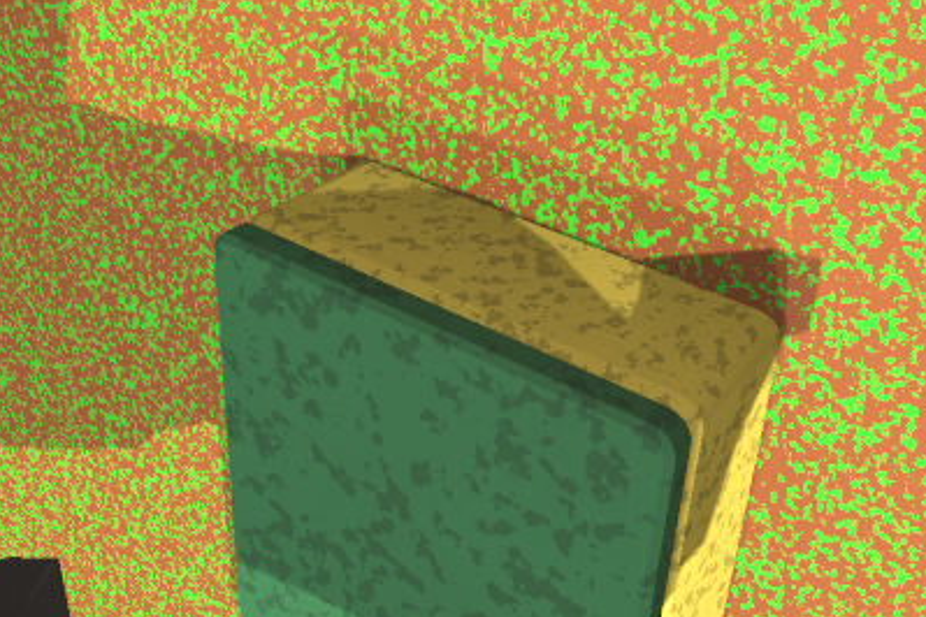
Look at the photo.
Gripper aimed at the surface at x=890, y=193, within 5 centimetres? yes
To grab the sponge, do I steer left or right? left
Determine whether the surface at x=356, y=409 is within 5.2 centimetres of the end-effector fingertips. no
